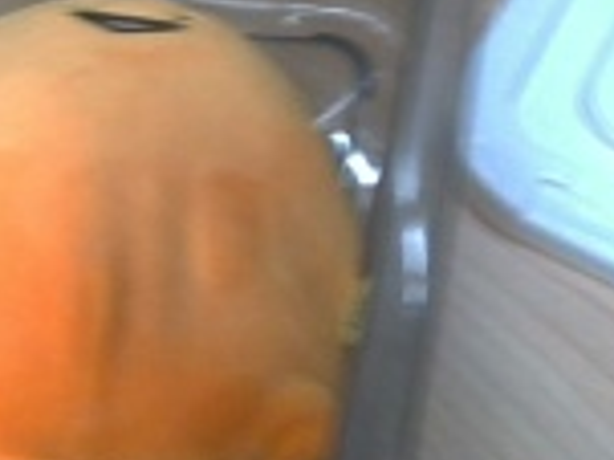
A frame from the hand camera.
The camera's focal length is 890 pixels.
Straight-line distance, point (457, 441) to point (189, 50)? [millimeters] No need to be exact.
=> 131 millimeters
Distance from camera to point (465, 221) minus distance to point (302, 286): what is it? [millimeters] No need to be exact.
=> 96 millimeters
Is point (311, 10) less than 160 millimeters from the camera? Answer yes or no.
=> No
